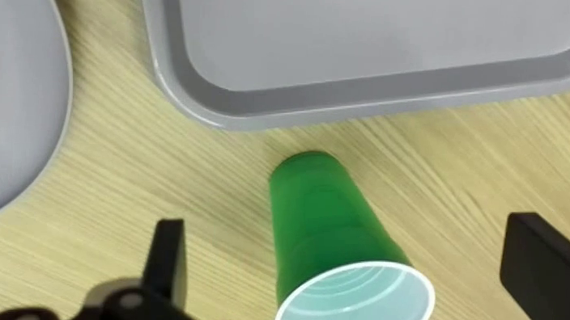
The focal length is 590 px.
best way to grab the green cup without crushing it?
Close the jaws gently around its sides and stop as soon as it's held, since it may be thin-walled.
What's the camera's distance to the green cup at (308, 229), in metres?
0.346 meters
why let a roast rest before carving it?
Resting helps the meat keep more of its juices when you cut it.
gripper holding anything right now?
No, the jaws are open and not holding anything.
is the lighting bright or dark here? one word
Bright
